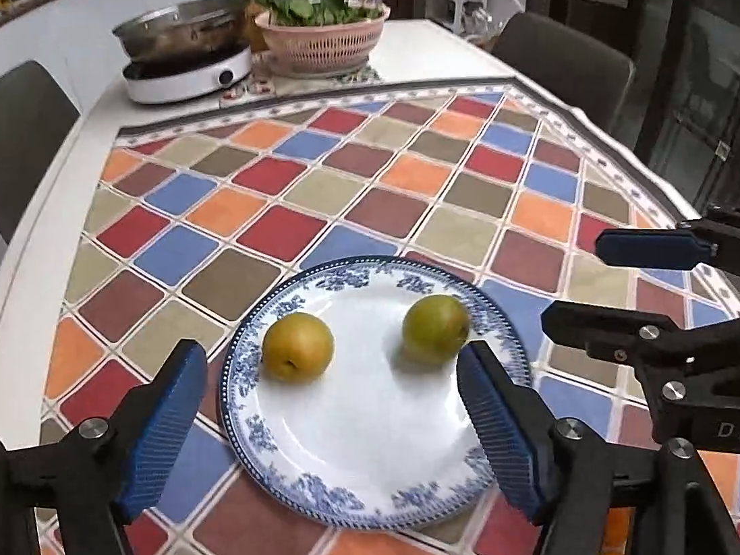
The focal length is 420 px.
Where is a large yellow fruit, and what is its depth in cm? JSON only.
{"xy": [297, 344], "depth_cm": 25.8}
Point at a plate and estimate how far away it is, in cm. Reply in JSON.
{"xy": [372, 445], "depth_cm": 24.4}
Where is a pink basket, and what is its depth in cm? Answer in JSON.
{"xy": [311, 52], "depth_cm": 65.4}
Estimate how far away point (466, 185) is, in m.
0.452
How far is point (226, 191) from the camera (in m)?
0.463
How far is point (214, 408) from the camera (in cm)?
26.9
